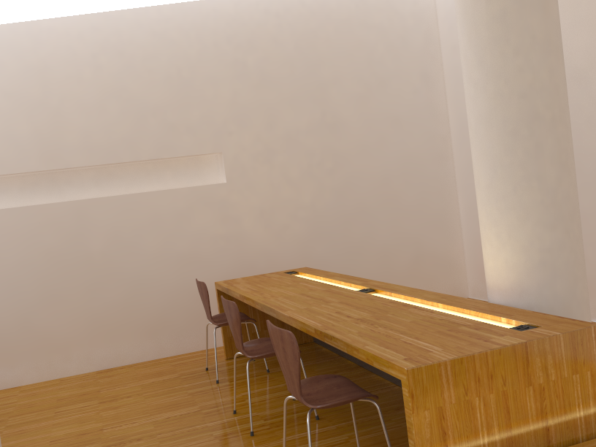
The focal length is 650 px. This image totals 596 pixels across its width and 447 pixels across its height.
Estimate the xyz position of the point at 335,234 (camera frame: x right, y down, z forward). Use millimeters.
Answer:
(340, 96, 5848)

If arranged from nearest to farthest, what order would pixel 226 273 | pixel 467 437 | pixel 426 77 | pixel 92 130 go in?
pixel 467 437 → pixel 92 130 → pixel 226 273 → pixel 426 77

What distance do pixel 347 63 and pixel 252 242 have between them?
6.04 feet

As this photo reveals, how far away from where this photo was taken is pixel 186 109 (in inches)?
214

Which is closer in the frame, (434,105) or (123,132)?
(123,132)

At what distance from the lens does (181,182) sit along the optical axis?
5.64 meters

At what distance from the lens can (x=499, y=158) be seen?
2738 mm

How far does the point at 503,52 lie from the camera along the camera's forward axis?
2.69 metres

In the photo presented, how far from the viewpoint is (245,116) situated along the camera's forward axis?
559cm

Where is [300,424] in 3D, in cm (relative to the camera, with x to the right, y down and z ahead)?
(1, 105, 337)

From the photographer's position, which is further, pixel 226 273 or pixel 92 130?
pixel 226 273

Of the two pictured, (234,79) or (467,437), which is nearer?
(467,437)

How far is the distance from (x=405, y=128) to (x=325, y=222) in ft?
3.89

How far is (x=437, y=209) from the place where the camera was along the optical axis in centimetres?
617

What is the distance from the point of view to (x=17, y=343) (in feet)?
16.5

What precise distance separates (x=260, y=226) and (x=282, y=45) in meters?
1.60

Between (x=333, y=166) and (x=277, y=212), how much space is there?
26.5 inches

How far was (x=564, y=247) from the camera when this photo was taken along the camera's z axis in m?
2.71

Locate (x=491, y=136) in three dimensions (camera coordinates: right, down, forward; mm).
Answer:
(823, -367, 2752)

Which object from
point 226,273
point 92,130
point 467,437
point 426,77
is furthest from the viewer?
point 426,77

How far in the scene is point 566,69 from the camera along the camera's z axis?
4671mm

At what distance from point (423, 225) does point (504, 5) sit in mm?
3590

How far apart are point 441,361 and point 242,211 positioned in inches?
146
